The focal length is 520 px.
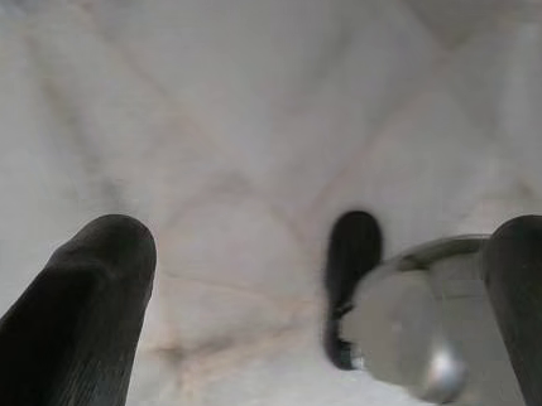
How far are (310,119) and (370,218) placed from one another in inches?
5.41

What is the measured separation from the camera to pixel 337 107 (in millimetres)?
605

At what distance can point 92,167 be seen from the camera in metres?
0.618

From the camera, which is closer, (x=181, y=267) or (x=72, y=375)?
(x=72, y=375)

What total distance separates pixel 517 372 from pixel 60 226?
2.001ft

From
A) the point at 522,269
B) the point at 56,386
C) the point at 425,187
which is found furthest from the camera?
the point at 425,187

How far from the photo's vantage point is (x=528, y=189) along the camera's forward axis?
0.605 metres

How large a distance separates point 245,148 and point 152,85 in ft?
0.434

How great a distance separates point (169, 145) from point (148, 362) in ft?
0.858

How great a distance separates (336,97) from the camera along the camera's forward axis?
604mm

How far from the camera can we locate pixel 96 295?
7.3 cm

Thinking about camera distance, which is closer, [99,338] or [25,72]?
[99,338]

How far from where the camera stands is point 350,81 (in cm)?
60.4

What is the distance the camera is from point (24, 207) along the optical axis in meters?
0.624

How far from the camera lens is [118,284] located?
80mm

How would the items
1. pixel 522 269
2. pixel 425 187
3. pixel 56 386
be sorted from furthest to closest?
pixel 425 187, pixel 522 269, pixel 56 386

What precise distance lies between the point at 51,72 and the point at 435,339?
1.794ft

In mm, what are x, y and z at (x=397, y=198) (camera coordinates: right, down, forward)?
(149, -5, 606)

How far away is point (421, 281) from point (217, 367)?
1.319ft

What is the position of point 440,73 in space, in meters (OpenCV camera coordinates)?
(0.199, -0.152, 0.602)

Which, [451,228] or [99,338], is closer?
[99,338]

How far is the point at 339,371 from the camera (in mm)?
609

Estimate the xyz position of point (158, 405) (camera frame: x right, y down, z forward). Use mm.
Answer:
(-136, 245, 617)
